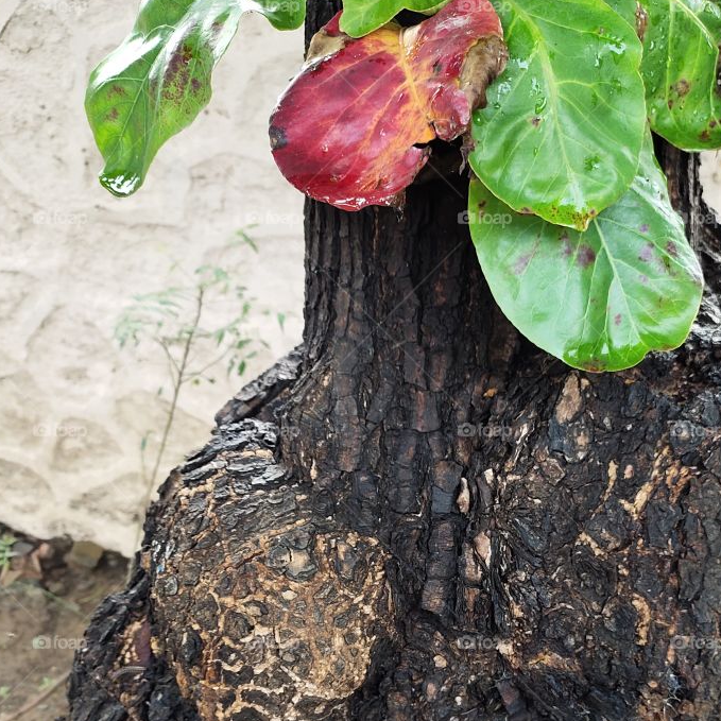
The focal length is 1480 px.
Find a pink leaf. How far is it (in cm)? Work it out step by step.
Location: (384, 103)
Opposite edges: (286, 176), (498, 16)
Size in the image = sqrt((498 - 286)**2 + (176 - 16)**2) = 266 px
Real size ~ 16.2 cm
Distance from the camera = focal length * real size / size in the image = 1480 * 16.2 / 266 = 90.1 cm
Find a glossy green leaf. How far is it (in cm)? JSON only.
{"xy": [662, 31], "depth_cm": 96.1}
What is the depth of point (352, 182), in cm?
90.8
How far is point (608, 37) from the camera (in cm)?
90.6
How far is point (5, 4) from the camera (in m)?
1.93
